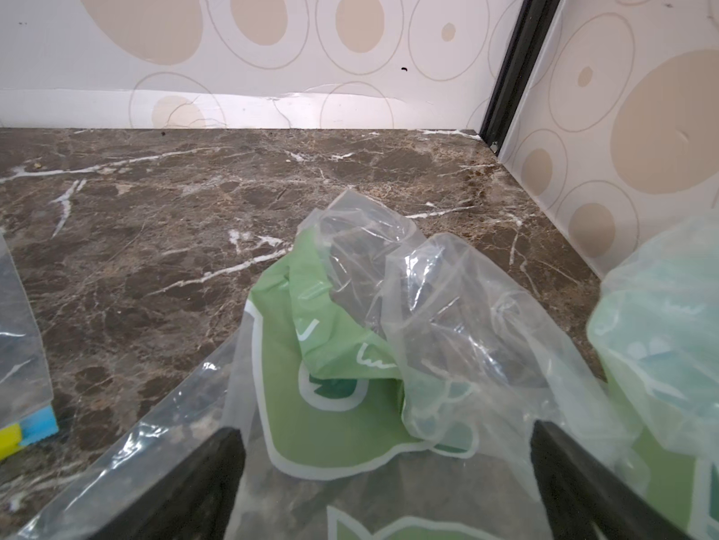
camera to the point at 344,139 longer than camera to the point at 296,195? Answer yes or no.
yes
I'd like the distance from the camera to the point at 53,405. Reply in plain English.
The point at 53,405 lies at roughly 17.0 centimeters from the camera.
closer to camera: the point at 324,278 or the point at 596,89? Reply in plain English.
In the comparison between the point at 324,278 and the point at 596,89, the closer to the camera is the point at 324,278.
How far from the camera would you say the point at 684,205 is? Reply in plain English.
The depth at the point at 684,205 is 23.2 centimeters.
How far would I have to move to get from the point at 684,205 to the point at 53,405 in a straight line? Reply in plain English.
The direct distance between the point at 684,205 and the point at 53,405 works out to 45.4 centimeters.
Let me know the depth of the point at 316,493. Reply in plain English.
The point at 316,493 has a depth from the camera of 14.5 centimeters.
